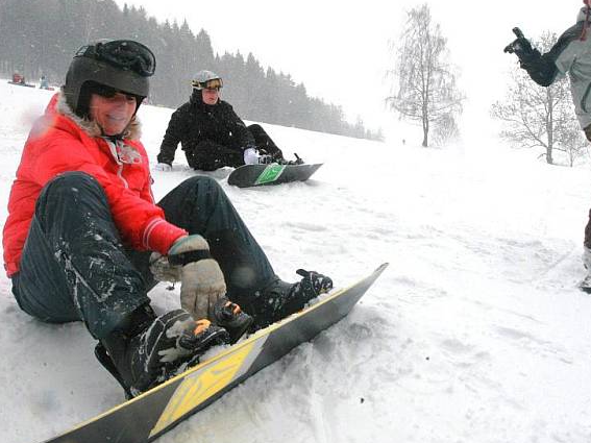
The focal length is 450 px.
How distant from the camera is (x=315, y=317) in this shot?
167cm

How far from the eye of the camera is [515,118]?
76.8 feet

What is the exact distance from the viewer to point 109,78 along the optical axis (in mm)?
1806

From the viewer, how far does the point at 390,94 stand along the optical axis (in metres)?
24.7

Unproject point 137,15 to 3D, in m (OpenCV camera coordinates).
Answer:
(-21.61, -28.23, 61.81)

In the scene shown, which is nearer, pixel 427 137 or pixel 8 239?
pixel 8 239

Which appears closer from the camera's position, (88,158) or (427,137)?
(88,158)

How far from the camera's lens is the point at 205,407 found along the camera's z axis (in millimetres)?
1507

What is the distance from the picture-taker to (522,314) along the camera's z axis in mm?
2312

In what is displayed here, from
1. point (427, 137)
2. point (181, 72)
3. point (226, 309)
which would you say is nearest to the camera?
point (226, 309)

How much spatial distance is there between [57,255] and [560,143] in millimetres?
25594

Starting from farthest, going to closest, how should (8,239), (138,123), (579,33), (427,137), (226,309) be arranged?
(427,137)
(579,33)
(138,123)
(8,239)
(226,309)

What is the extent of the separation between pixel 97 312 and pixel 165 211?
2.27 ft

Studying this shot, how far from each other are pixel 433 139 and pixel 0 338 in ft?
85.1

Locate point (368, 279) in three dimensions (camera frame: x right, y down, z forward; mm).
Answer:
(313, 249, 1900)

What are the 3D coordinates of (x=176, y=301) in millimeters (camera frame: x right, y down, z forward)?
(-578, 392, 2213)

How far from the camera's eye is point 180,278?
1.58 meters

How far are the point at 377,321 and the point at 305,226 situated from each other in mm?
1771

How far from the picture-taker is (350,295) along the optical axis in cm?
184

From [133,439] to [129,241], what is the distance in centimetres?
70

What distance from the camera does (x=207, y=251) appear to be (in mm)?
1570

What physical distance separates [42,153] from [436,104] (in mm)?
24928

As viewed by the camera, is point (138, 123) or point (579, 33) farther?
point (579, 33)
